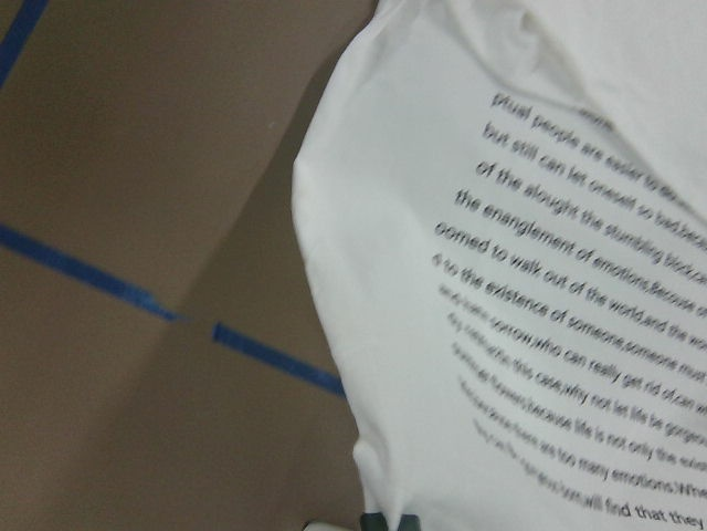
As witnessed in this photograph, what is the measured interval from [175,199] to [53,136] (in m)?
0.069

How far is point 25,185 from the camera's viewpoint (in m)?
0.272

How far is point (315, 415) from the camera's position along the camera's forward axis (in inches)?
12.22

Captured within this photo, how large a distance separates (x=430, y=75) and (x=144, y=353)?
23.1 centimetres

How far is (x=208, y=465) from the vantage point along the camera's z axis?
0.299 m

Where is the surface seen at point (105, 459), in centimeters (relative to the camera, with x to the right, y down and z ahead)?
(-13.9, 10.7, 28.6)

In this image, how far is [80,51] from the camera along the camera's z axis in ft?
0.889

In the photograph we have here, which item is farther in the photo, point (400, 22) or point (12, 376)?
point (400, 22)

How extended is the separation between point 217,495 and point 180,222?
0.525 feet

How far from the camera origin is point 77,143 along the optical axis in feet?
0.911

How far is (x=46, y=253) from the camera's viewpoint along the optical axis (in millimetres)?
276

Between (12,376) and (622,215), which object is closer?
(12,376)

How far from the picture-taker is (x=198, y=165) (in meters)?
0.293

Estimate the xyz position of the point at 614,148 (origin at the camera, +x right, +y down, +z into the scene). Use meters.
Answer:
(0.156, -0.072, 0.308)

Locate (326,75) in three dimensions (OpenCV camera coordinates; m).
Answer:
(-0.016, -0.113, 0.302)

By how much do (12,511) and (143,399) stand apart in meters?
0.088

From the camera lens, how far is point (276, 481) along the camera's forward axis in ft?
1.012

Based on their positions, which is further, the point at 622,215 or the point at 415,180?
the point at 622,215

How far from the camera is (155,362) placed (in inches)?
11.40

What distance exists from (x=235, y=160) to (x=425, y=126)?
4.46 inches

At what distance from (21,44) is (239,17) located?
113 mm
